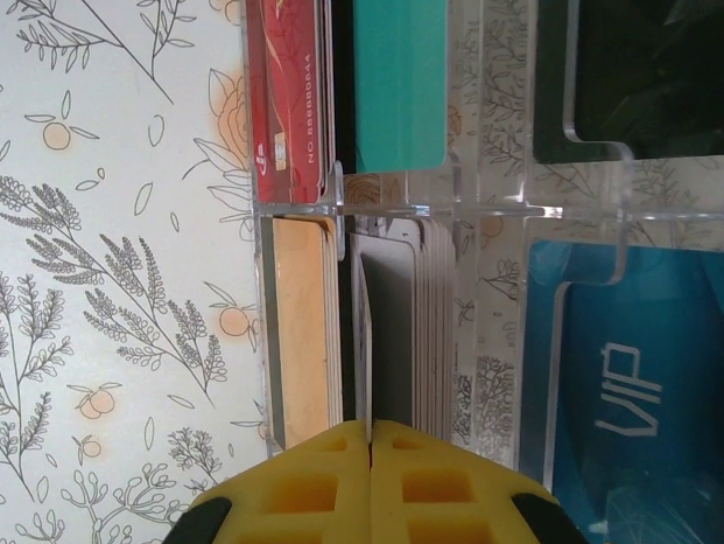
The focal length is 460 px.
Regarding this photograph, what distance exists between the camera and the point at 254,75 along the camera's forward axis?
0.15 metres

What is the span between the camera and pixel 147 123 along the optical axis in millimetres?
160

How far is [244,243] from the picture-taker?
6.70 inches

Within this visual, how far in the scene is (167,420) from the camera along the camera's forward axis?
0.18m

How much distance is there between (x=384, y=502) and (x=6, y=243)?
0.557 feet

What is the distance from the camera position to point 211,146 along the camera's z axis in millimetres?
163

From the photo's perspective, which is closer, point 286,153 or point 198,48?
point 286,153

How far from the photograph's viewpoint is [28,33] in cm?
15.1

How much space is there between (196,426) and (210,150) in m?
0.11

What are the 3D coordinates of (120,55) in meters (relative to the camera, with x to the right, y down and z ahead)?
(-0.083, -0.074, 0.155)

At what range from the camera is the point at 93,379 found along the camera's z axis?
173mm

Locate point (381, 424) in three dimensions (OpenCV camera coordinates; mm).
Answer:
(4, 29, 88)

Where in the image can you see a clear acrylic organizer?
[500, 208]

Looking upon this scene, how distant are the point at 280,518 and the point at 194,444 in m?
0.14

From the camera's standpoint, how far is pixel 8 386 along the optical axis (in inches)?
6.72

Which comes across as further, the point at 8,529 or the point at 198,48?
the point at 8,529

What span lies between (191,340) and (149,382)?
24mm

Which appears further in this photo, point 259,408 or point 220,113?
point 259,408
